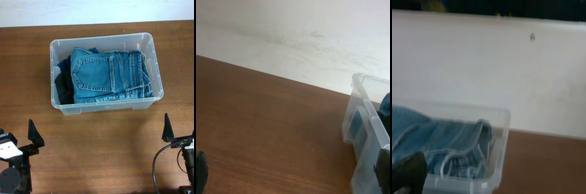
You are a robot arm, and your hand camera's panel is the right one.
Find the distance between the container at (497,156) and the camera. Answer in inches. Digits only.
10.6
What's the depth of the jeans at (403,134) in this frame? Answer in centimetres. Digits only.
30.9
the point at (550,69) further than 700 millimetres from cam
No.
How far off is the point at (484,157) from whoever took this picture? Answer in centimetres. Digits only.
30.6
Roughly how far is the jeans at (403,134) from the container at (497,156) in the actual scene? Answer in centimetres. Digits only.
16.3
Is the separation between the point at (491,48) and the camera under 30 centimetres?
No.
